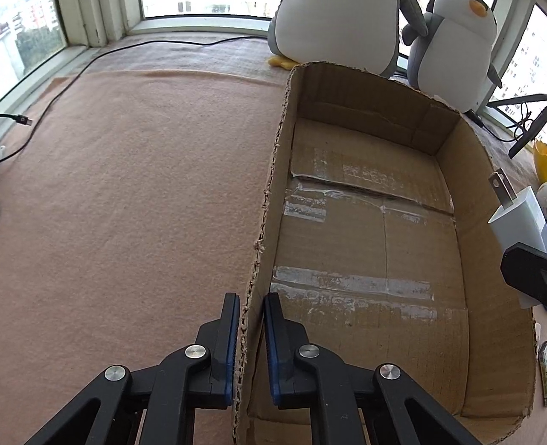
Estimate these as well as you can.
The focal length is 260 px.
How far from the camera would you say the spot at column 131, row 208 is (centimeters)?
Around 16.8 centimeters.

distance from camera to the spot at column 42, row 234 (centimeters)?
Around 14.6 centimeters.

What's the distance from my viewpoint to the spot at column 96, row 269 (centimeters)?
Around 14.1 centimeters.

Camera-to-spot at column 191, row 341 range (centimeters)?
Around 12.9 centimeters.

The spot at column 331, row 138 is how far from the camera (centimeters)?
Around 22.0 centimeters.

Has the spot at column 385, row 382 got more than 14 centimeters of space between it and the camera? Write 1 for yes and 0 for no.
0

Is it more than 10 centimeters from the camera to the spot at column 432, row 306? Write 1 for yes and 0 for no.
1

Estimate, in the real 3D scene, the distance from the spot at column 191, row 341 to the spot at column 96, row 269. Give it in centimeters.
Around 8.0 centimeters.

